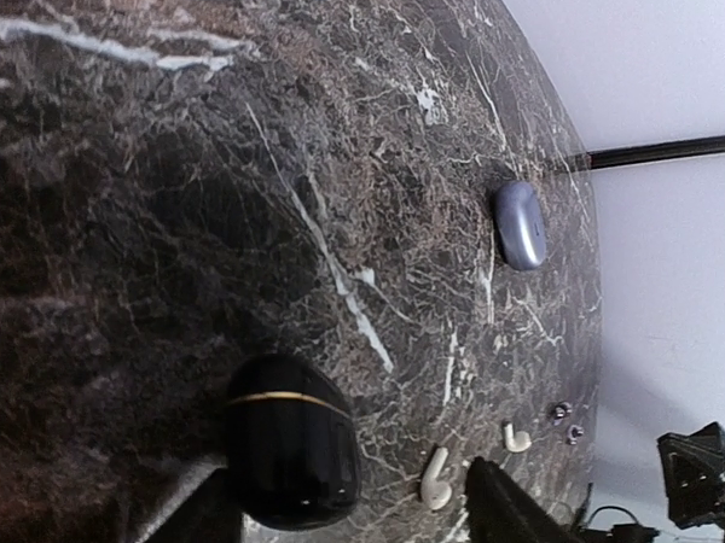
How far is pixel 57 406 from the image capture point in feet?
0.237

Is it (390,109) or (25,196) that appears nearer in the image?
(25,196)

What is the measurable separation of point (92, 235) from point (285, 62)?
3.58 inches

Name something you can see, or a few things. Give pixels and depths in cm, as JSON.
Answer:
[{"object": "black charging case", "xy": [290, 442], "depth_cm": 9.2}]

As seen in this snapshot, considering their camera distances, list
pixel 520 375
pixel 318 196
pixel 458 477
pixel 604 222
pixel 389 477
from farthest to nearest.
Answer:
pixel 604 222
pixel 520 375
pixel 458 477
pixel 389 477
pixel 318 196

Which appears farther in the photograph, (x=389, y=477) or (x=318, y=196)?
(x=389, y=477)

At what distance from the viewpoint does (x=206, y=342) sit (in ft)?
0.346

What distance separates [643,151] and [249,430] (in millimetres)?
969

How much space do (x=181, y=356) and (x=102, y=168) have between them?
0.171 feet

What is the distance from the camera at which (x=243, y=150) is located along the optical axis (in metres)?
0.118

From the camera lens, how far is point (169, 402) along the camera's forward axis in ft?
0.312

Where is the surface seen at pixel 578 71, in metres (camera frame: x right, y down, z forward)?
(0.342, -0.312, 0.541)

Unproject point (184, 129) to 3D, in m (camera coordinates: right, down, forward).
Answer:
(-0.049, -0.039, 0.103)

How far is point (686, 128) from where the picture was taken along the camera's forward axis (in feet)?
2.091

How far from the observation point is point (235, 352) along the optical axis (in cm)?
11.2

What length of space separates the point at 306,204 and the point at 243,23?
67mm

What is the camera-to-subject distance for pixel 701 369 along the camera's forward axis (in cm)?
63.6

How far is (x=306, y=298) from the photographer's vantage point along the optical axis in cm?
13.5
